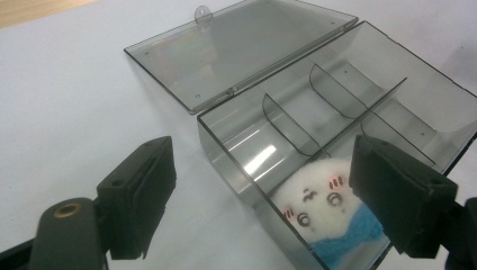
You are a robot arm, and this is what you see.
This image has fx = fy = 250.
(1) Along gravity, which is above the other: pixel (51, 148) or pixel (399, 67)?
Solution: Pixel (399, 67).
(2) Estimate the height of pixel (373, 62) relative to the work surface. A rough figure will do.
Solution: ~0.02 metres.
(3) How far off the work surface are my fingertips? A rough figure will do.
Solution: ~0.07 metres.
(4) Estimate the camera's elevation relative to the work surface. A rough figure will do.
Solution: ~0.17 metres.
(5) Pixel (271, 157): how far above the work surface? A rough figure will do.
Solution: ~0.00 metres.
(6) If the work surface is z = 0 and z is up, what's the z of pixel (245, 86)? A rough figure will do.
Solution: ~0.05 metres.
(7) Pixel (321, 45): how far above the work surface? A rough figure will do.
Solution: ~0.04 metres.
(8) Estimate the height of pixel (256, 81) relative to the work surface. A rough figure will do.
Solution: ~0.05 metres.
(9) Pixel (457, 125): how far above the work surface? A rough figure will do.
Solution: ~0.02 metres.
